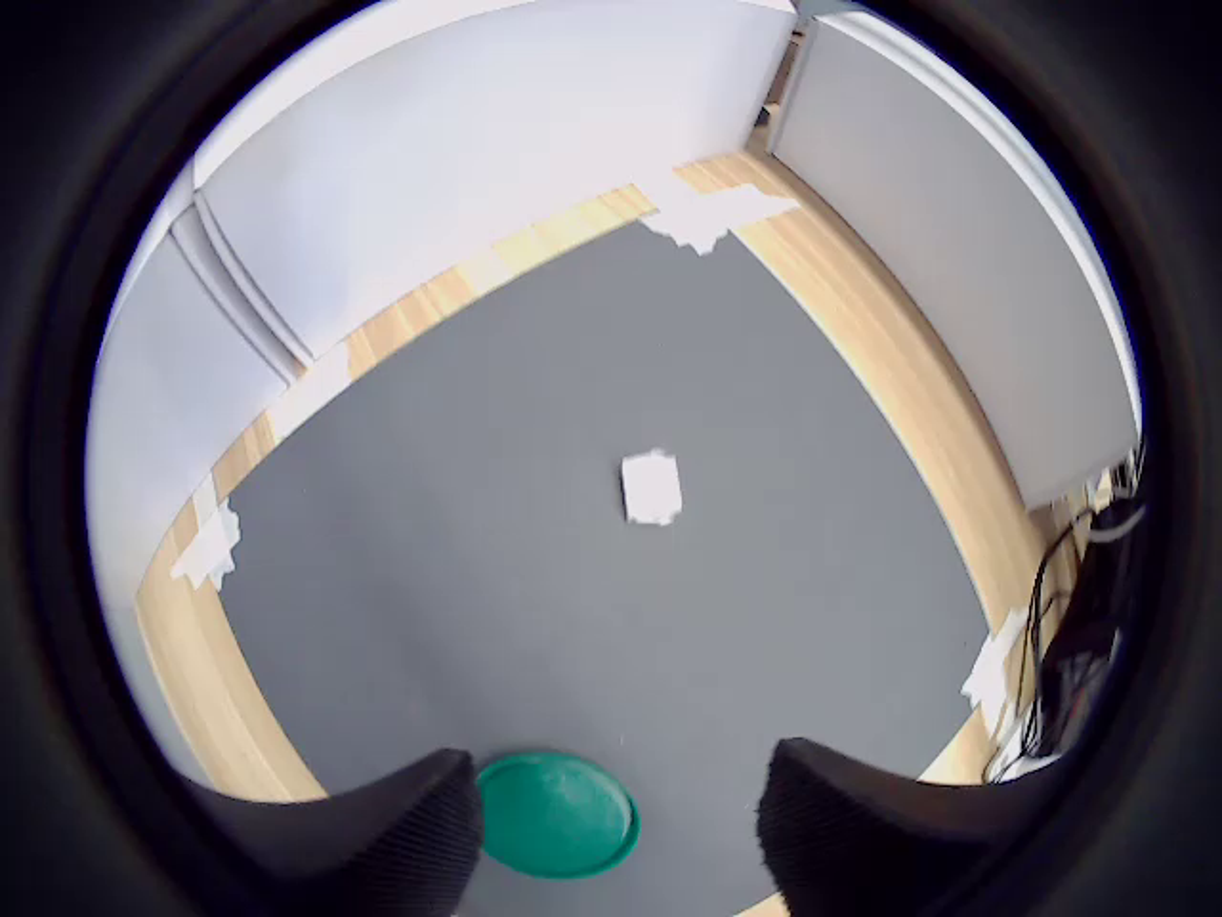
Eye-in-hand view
Query: Estimate how far from the lens the green lid seen at (562, 820) is. Roughly is fine.
Result: around 0.20m
Query: Depth estimate for the white terminal seen at (652, 472), please. Roughly is fine.
Result: around 0.25m
